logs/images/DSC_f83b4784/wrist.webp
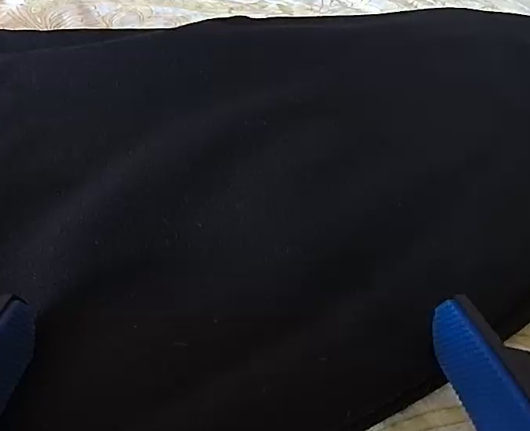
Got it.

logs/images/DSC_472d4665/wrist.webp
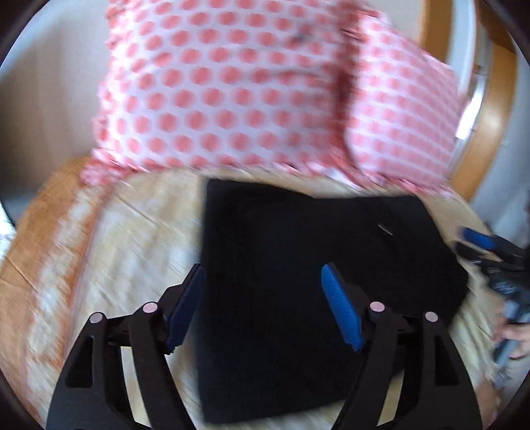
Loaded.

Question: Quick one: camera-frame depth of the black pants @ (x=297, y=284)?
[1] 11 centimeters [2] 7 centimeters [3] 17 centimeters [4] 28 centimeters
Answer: 3

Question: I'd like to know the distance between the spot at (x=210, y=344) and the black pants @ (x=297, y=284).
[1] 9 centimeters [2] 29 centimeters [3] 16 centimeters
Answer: 1

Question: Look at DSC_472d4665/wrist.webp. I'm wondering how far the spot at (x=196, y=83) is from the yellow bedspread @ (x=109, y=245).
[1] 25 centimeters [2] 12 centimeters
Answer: 1

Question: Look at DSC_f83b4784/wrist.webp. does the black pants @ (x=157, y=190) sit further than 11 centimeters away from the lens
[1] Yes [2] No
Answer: 1

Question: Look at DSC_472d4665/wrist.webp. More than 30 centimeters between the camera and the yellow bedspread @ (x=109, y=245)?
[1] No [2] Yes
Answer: 1

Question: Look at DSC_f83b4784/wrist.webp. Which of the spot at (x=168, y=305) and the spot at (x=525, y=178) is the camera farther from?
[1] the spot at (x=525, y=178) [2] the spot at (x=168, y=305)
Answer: 1

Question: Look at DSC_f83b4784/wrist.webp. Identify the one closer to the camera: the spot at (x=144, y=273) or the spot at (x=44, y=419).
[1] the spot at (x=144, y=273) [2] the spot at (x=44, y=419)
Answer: 2

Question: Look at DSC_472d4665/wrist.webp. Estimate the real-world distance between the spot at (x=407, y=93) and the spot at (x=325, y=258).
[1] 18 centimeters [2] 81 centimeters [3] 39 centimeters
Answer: 3

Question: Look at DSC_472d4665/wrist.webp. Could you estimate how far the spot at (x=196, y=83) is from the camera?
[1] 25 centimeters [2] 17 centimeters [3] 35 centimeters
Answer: 1

